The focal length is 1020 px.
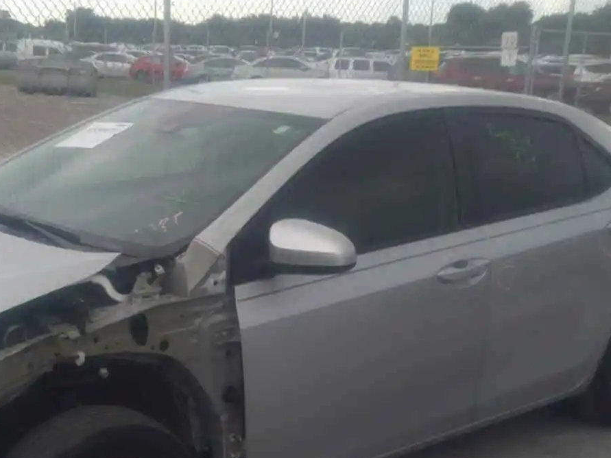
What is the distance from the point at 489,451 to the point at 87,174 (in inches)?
90.0

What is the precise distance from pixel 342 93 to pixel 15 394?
1967 mm

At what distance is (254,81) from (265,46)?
415cm

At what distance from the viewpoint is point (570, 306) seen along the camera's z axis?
15.0 ft

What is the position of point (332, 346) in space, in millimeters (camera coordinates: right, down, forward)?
(95, 414, 3582)

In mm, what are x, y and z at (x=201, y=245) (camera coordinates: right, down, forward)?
(-342, 53, 3331)

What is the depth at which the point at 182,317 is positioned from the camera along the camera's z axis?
3.26 m

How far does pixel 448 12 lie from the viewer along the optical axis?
11059mm

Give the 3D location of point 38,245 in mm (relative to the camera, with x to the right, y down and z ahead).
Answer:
(-916, 54, 3434)

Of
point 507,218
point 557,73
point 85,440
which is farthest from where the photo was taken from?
point 557,73

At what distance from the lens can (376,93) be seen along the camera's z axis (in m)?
4.24

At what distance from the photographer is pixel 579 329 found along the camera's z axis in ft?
15.3

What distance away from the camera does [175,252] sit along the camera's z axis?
3.36 metres

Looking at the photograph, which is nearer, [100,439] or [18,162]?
[100,439]

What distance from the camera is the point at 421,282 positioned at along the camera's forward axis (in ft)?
12.7

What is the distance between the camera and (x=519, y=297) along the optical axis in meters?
4.30

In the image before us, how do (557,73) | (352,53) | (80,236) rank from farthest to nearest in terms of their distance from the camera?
(557,73)
(352,53)
(80,236)

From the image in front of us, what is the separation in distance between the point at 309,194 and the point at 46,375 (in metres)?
1.17

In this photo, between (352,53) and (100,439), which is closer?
(100,439)

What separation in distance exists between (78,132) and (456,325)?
1888mm

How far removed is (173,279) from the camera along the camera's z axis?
3.30 metres

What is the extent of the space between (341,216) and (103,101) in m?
4.49

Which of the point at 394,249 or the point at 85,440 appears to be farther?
the point at 394,249
